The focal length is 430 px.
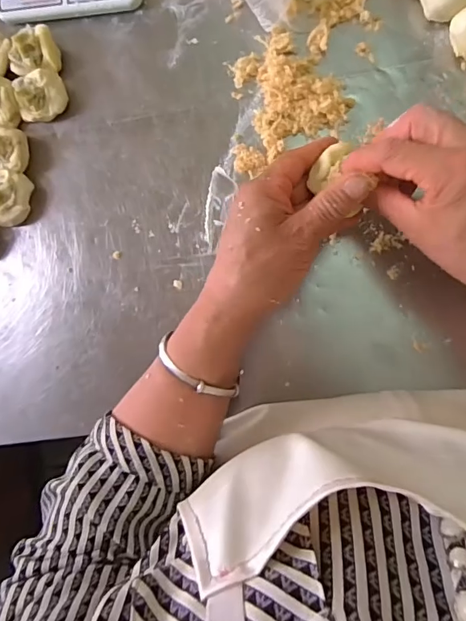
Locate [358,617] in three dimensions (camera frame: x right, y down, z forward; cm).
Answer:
(5.0, 11.8, 19.8)

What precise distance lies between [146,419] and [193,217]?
18.2cm

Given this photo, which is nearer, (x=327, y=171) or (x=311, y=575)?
(x=311, y=575)

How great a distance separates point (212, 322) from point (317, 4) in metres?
0.314

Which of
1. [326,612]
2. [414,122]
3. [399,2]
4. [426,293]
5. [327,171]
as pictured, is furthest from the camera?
[426,293]

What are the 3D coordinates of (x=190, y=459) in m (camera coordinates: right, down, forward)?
(-0.028, 0.095, 0.318)

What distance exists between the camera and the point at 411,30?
0.351 meters

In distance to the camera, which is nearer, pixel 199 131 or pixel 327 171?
pixel 327 171

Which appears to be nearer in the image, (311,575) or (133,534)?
(311,575)

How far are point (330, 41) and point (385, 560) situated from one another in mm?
392

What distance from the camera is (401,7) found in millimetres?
350

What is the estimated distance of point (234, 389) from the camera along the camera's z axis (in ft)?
1.055

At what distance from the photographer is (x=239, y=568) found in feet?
0.736

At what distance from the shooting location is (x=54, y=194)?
420 mm

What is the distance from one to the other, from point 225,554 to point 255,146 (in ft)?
1.006

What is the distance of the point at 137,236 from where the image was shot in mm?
405

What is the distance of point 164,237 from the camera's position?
40.4cm

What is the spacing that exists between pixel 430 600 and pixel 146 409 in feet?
0.603

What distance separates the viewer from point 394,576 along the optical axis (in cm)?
21.4

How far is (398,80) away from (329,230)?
0.638 ft

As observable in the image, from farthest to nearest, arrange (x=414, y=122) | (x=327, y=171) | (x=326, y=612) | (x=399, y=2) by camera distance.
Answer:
(x=399, y=2)
(x=327, y=171)
(x=414, y=122)
(x=326, y=612)

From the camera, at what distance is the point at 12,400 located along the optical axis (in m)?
0.441

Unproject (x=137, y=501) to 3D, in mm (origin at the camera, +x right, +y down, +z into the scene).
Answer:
(-61, 116, 308)
